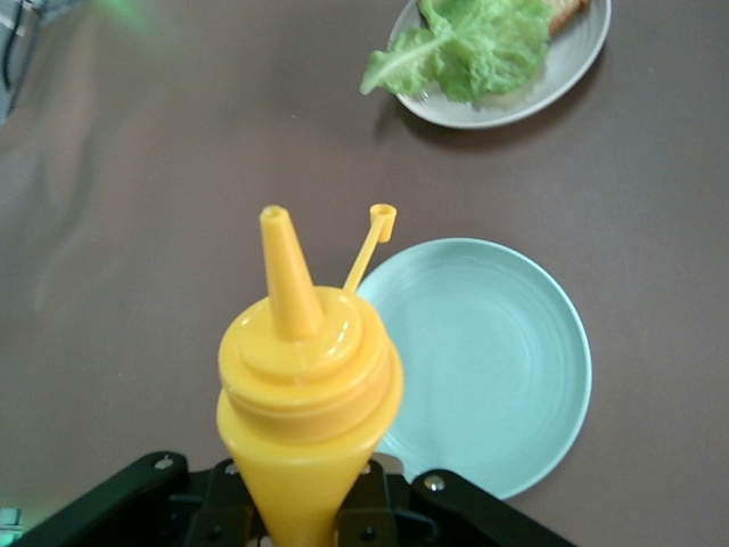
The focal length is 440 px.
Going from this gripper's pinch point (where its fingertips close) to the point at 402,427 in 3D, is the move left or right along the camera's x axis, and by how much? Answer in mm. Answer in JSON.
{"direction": "right", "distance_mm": 39}

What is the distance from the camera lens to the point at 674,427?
289mm

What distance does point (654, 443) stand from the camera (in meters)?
0.291

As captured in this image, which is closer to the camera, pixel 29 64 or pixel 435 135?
pixel 435 135

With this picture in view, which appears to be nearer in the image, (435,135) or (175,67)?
(435,135)

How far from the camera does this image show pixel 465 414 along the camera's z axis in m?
0.338

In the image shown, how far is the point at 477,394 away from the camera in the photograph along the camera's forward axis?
0.338 meters

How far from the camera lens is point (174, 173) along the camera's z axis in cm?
55.9

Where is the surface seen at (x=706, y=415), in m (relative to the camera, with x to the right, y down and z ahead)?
(0.221, 0.091, 0.285)

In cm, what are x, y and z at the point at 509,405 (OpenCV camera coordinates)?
(10.6, 9.6, 32.6)

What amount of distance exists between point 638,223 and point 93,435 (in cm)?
57.9

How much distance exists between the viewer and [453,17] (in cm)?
40.3

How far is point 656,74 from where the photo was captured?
14.09 inches

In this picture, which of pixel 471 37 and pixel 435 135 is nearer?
pixel 471 37

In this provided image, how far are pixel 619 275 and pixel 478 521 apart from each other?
290mm

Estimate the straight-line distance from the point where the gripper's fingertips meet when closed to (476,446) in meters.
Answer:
0.198

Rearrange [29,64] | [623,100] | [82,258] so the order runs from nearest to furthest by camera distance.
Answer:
[623,100], [82,258], [29,64]

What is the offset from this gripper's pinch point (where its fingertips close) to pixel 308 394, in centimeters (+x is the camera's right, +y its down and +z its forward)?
(-0.1, -3.5, -7.3)

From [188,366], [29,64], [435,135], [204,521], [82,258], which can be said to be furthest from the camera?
[29,64]

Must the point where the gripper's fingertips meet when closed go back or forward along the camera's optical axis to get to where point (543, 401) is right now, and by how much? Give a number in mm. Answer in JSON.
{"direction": "forward", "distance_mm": 150}

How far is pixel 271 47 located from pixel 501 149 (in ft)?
1.112

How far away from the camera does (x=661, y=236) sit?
0.324 metres

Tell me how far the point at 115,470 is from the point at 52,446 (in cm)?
10.9

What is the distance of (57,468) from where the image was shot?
497 millimetres

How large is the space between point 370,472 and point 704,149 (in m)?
0.362

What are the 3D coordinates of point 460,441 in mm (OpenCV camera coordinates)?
(71, 126, 333)

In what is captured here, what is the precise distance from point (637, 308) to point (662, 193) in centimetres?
9.2
